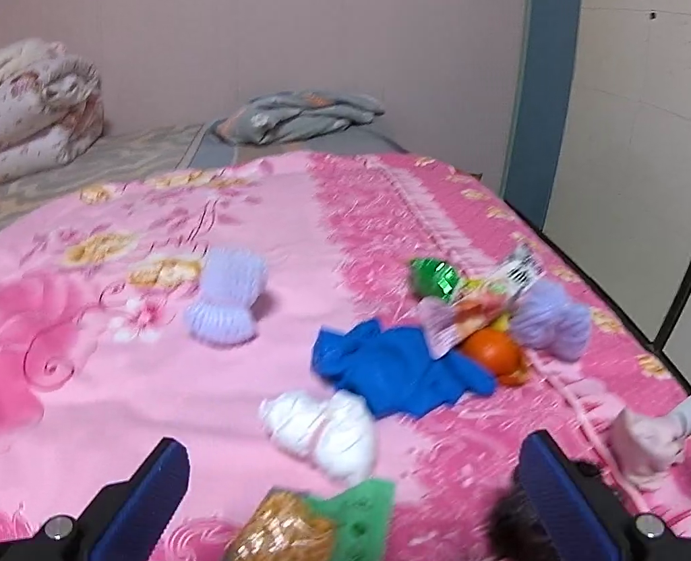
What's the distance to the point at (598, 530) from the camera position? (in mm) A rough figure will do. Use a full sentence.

Looking through the camera, the point at (598, 530) is about 58 mm away.

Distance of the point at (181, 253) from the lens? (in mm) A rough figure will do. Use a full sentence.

In this image, the depth of the point at (181, 253) is roughly 450 mm.

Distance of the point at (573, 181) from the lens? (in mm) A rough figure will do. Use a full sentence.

The camera depth at the point at (573, 181) is 1331 mm.

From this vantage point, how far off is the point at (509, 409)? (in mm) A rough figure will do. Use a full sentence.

Measured from the camera, the point at (509, 409) is 259 mm away.

